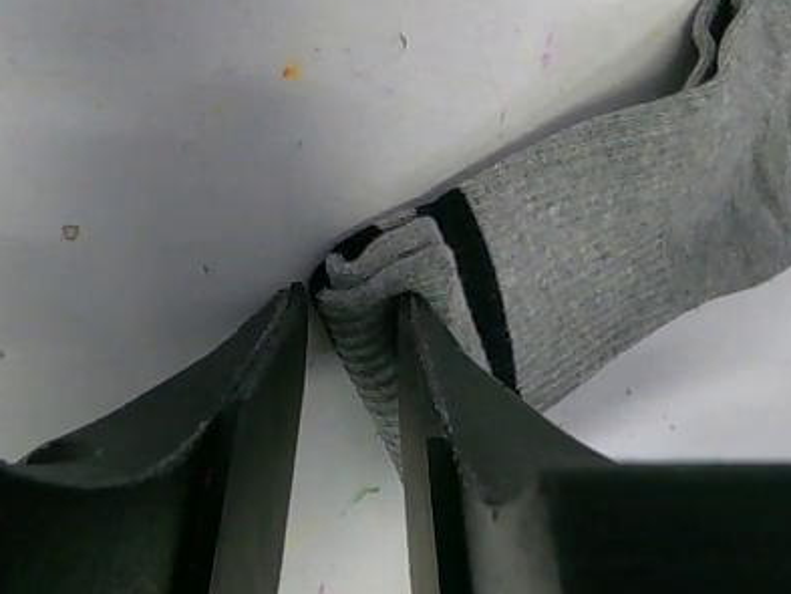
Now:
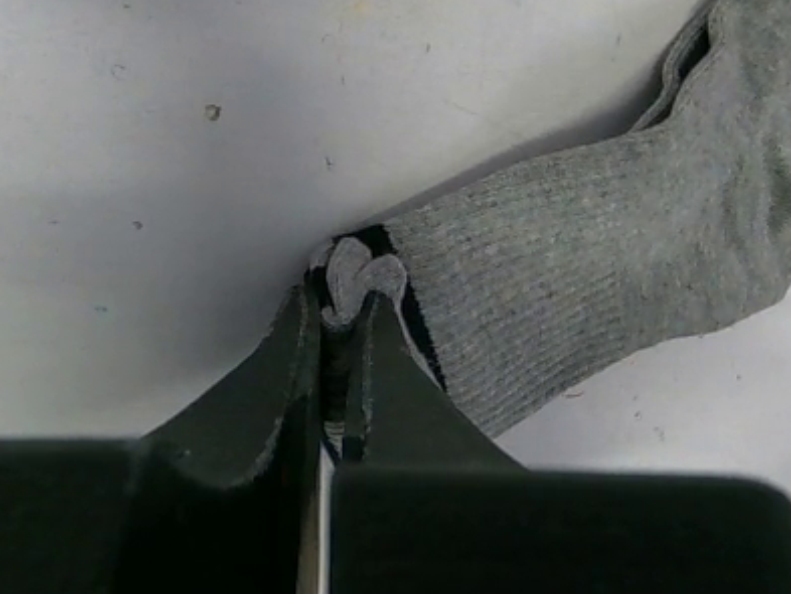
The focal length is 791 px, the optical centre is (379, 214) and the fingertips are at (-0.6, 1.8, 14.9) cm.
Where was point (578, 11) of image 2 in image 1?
[457, 93]
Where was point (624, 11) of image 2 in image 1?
[506, 88]
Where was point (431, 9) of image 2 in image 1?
[298, 105]
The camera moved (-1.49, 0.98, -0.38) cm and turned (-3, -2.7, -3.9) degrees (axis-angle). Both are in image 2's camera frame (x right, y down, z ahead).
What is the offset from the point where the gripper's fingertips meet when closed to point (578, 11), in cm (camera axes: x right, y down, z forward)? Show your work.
Match in image 1: (457, 93)
Lens distortion: small
Without the rotation = (457, 93) rotated by (3, 2.7, 3.9) degrees = (505, 56)
Parallax in x = 505 - 578 = -73 px
Pixels from centre = 505 - 379 = 126 px
Depth = (focal length * move right - pixels from centre * move ahead) / parallax = (791 * (-1.49) - 126 * (-0.38)) / (-73) = (-1178.59 - (-47.88)) / (-73) = -1130.71 / (-73) = 15.5 cm
Right of the camera = (x - centre x) * depth / focal length = (578 - 379) * 15.5 / 791 = 3.9 cm
Down from the camera = (y - centre y) * depth / focal length = (11 - 214) * 15.5 / 791 = -4.0 cm
From the fingertips = (right, down, depth) - fingertips = (3.9, -4.0, 15.5) - (-0.6, 1.8, 14.9) = (4.5, -5.8, 0.6) cm
Between the fingers? no
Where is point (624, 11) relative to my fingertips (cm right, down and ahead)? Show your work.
Match in image 1: (506, 88)
Lens distortion: small
Without the rotation = (506, 88) rotated by (3, 2.7, 3.9) degrees = (556, 54)
Parallax in x = 556 - 624 = -68 px
Pixels from centre = 556 - 379 = 177 px
Depth = (focal length * move right - pixels from centre * move ahead) / parallax = (791 * (-1.49) - 177 * (-0.38)) / (-68) = (-1178.59 - (-67.26)) / (-68) = -1111.33 / (-68) = 16.3 cm
Right of the camera = (x - centre x) * depth / focal length = (624 - 379) * 16.3 / 791 = 5.0 cm
Down from the camera = (y - centre y) * depth / focal length = (11 - 214) * 16.3 / 791 = -4.2 cm
From the fingertips = (right, down, depth) - fingertips = (5.0, -4.2, 16.3) - (-0.6, 1.8, 14.9) = (5.6, -6.0, 1.4) cm
Between the fingers? no
